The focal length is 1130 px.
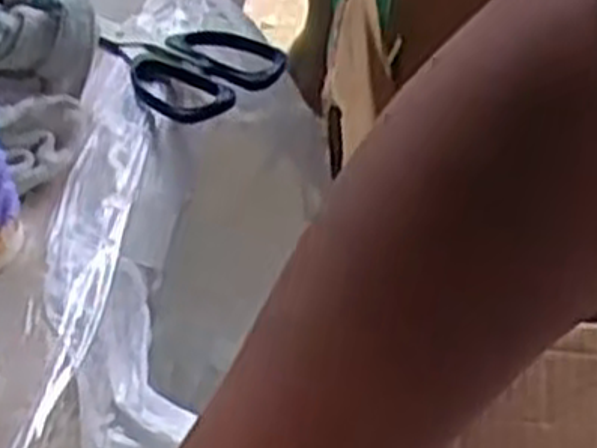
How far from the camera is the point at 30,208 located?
56.0 centimetres

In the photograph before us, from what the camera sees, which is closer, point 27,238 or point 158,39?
point 27,238

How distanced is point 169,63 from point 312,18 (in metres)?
0.546

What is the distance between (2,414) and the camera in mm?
463

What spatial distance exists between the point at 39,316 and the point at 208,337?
0.295 meters

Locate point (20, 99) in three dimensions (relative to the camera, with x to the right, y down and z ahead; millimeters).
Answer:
(-139, -62, 572)

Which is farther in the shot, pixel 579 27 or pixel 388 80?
pixel 388 80

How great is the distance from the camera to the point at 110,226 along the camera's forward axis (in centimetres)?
54.7

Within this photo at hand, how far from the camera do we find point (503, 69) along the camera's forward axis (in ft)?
1.053

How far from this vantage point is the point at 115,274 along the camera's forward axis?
1.760ft

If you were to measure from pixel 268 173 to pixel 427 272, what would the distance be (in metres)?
0.415

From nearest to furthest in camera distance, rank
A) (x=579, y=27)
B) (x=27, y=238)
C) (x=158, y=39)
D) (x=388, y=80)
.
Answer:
(x=579, y=27)
(x=27, y=238)
(x=158, y=39)
(x=388, y=80)

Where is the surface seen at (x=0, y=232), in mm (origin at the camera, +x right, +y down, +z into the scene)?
(-137, 4, 522)

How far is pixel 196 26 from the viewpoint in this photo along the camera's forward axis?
675mm

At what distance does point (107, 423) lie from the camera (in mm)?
509

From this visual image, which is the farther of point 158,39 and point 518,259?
point 158,39

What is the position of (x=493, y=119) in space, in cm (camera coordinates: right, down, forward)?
(5.5, -2.9, 31.7)

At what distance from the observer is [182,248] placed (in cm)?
74.5

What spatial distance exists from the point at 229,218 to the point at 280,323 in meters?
0.437

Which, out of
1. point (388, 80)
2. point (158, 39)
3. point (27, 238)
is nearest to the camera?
point (27, 238)

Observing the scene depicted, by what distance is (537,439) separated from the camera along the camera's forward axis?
0.583 metres

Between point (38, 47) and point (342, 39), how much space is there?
0.158 m

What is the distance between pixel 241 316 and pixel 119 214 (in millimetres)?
250
